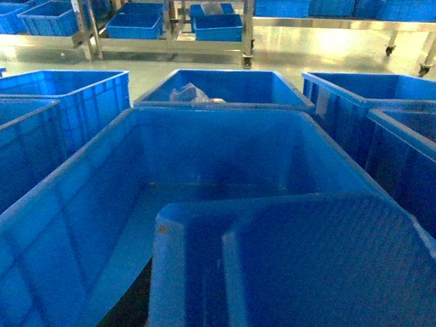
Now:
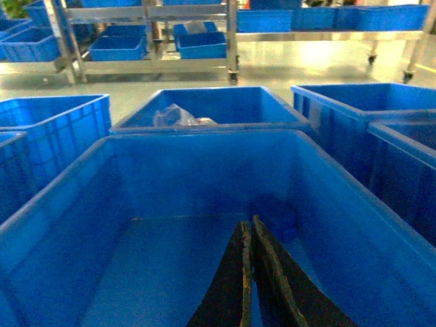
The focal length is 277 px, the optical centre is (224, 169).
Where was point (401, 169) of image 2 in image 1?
[392, 151]
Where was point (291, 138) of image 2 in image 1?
[295, 118]
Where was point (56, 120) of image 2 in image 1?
[83, 91]
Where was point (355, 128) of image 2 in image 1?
[356, 113]
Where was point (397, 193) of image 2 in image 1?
[387, 173]
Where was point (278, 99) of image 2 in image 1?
[288, 83]
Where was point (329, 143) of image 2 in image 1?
[333, 128]
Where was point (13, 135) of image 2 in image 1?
[48, 102]
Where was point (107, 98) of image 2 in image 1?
[127, 75]
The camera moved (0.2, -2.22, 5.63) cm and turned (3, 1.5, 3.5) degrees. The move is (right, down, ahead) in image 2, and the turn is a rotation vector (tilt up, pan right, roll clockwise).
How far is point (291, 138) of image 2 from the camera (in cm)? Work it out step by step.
In image 1: (295, 118)
Lens distortion: small
Corrected for the turn = (295, 118) rotated by (-3, -1.5, -3.5) degrees = (284, 129)
Shift in y = 129 - 138 = -9 px, too small to triangulate
Estimated depth: about 44.4 cm
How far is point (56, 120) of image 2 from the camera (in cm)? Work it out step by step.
In image 1: (83, 91)
Lens distortion: small
Corrected for the turn = (83, 91) rotated by (-3, -1.5, -3.5) degrees = (71, 114)
Shift in x = 71 - 56 = 15 px
Pixels from centre = 71 - 224 = -153 px
Depth = (focal length * move right - pixels from centre * move ahead) / shift = (277 * 0.2 - (-153) * 5.63) / 15 = (55.4 - (-861.39)) / 15 = 916.79 / 15 = 61.1 cm
